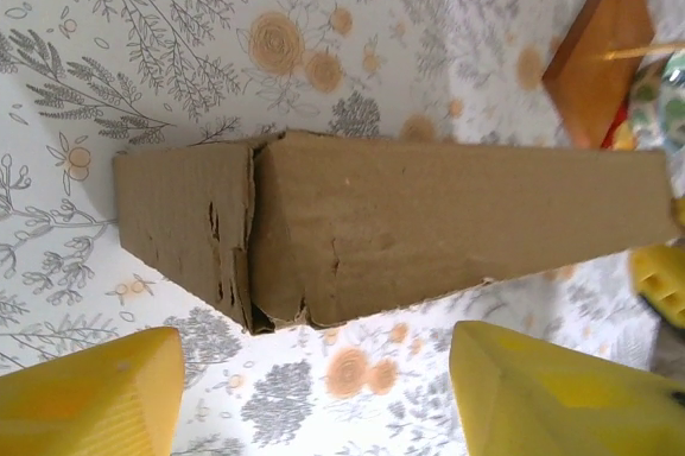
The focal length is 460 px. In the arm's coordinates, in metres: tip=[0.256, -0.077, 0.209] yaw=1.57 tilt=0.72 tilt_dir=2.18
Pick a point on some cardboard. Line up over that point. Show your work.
Cardboard: pixel (293, 227)
Going straight down, the gripper lands at: (105, 224)
Offset right in the image ≈ 0.013 m
Offset up in the image ≈ 0.019 m
Image right, in the arm's axes = (cos(yaw), sin(yaw)) = (cos(1.57), sin(1.57)) = (0.001, 1.000)
Image up, in the arm's axes = (-sin(yaw), cos(yaw)) = (-1.000, 0.001)
Move = offset right × image right + offset up × image up = 0.013 × (0.001, 1.000) + 0.019 × (-1.000, 0.001) = (-0.019, 0.013) m
Goal = tip + move = (0.256, -0.077) + (-0.019, 0.013) = (0.237, -0.064) m
Distance to move = √((-0.019)² + 0.013²) = 0.023 m
Lined up before moving (within 0.02 m)? 0.023 ≥ 0.02, so no
